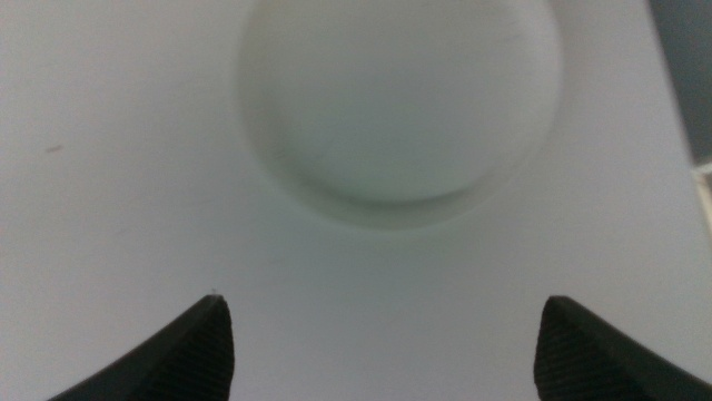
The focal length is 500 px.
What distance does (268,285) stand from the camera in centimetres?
28.7

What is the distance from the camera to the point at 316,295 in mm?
286

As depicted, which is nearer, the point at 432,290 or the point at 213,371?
the point at 213,371

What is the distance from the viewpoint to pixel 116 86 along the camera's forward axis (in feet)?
1.000

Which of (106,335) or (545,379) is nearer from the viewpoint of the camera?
(545,379)

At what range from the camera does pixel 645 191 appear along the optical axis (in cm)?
28.4

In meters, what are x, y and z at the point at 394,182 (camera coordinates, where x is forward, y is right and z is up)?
(0.290, 0.026, 0.012)

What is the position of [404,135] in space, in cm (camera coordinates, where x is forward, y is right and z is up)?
(29.2, 3.2, 3.9)

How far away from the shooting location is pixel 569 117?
0.954ft

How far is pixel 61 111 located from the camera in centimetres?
30.5

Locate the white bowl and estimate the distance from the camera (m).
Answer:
[398, 106], 0.294 m

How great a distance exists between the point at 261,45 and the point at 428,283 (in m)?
0.173

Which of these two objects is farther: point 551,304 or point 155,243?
point 155,243

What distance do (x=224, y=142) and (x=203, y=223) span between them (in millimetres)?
49

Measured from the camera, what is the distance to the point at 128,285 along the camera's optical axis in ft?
0.949

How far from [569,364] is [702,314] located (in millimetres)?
229

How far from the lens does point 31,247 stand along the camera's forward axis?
295 millimetres

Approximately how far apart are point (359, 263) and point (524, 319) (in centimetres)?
9.6
